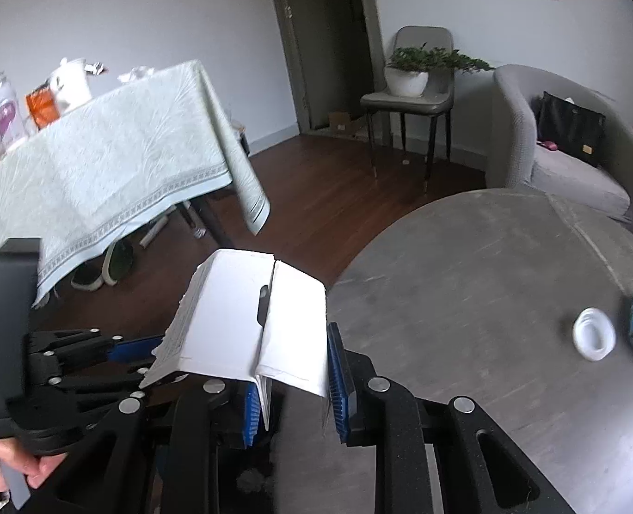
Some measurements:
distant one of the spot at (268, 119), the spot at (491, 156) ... The spot at (268, 119)
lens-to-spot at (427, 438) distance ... 67 millimetres
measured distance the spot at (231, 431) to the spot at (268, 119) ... 2278 millimetres
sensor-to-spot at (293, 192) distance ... 1444 millimetres
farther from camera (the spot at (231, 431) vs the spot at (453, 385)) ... The spot at (453, 385)
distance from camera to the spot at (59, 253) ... 393 millimetres
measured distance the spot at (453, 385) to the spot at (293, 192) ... 1382 millimetres
